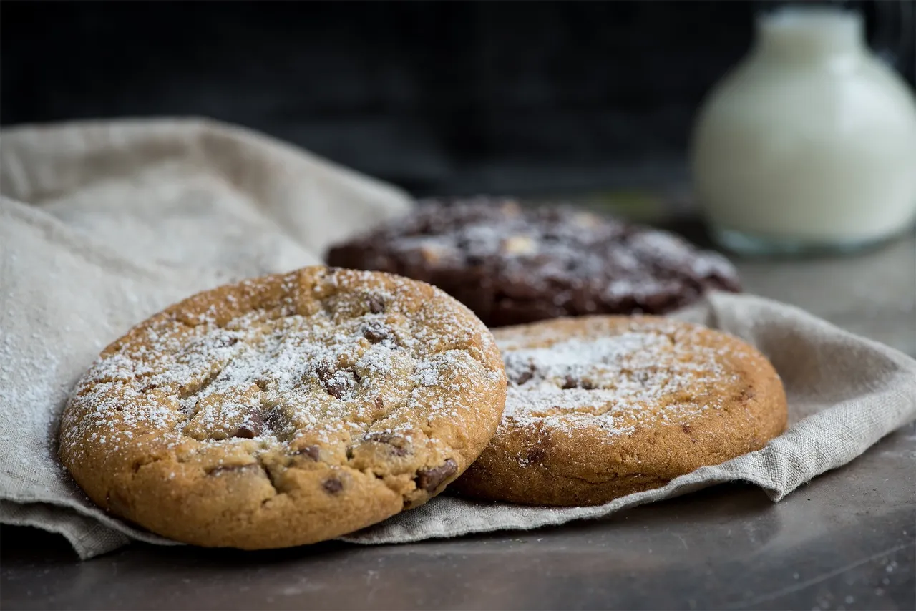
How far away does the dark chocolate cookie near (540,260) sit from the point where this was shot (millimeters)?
361 millimetres

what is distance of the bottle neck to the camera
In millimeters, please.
411 millimetres

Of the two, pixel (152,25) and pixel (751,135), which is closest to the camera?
pixel (751,135)

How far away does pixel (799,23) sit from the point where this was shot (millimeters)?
413 millimetres

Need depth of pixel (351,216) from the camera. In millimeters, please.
434 millimetres

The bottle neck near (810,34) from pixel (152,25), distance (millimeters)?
196 millimetres

